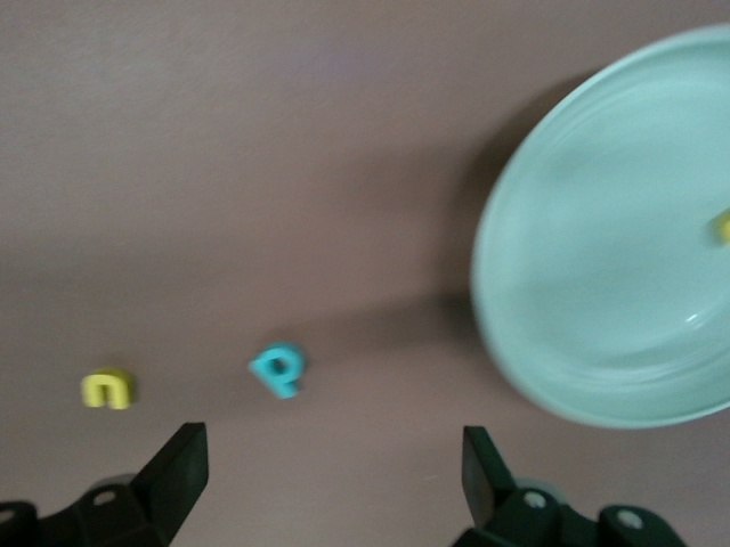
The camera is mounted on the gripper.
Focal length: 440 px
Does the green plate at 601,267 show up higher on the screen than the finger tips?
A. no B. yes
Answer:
B
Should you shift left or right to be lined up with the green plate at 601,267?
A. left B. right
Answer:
B
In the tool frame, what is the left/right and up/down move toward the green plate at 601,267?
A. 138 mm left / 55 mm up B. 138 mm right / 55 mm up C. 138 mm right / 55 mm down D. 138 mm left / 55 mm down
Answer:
B
